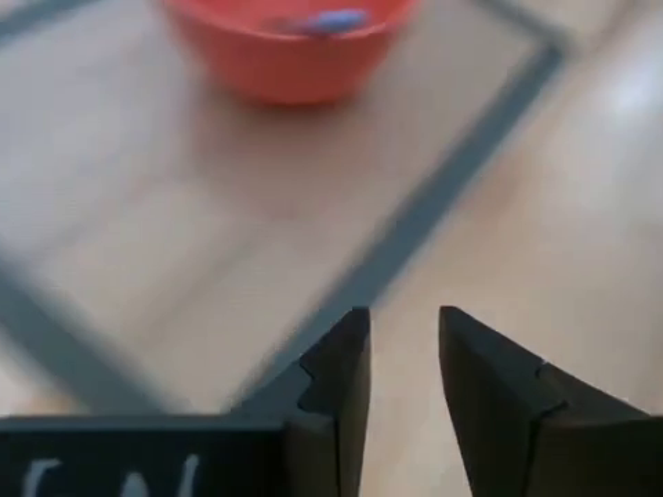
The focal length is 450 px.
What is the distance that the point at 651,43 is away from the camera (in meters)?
0.370

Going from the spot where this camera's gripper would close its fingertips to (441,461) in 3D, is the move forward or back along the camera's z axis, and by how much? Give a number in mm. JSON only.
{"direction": "forward", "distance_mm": 82}

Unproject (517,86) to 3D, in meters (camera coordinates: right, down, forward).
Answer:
(0.137, -0.120, 0.320)

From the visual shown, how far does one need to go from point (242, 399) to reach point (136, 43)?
0.780 ft

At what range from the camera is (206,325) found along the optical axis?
211mm

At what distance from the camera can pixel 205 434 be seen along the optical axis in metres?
0.035

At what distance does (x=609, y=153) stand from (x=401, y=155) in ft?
0.499

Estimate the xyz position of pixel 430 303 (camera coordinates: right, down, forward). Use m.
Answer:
(0.051, 0.028, 0.227)

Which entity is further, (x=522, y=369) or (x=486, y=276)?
(x=486, y=276)

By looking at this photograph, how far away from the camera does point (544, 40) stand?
13.87 inches

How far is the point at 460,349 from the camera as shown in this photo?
0.280 feet

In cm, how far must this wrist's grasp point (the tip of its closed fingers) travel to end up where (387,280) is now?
12.3

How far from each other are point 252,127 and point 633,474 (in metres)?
0.262

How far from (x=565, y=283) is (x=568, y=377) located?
19.7cm

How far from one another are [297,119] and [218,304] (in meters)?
0.128

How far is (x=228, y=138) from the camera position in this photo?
0.266 meters

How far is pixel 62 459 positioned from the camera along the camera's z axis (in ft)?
0.118

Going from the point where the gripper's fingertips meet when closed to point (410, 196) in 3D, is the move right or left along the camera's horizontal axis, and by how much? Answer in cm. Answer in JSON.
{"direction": "right", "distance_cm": 2.8}

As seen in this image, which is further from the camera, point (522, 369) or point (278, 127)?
point (278, 127)

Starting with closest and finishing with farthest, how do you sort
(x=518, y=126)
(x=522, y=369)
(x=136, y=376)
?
(x=522, y=369)
(x=136, y=376)
(x=518, y=126)

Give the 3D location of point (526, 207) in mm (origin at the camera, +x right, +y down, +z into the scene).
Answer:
(119, -25, 264)

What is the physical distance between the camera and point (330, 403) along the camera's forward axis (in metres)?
0.062

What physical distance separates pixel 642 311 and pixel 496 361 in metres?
0.220

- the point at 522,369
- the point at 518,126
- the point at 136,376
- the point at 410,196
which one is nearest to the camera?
the point at 522,369

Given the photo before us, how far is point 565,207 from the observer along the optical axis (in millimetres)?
267

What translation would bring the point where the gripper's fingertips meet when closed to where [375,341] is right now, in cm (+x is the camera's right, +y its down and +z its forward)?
(0.2, 2.5, 10.6)

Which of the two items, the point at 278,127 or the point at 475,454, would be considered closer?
the point at 475,454
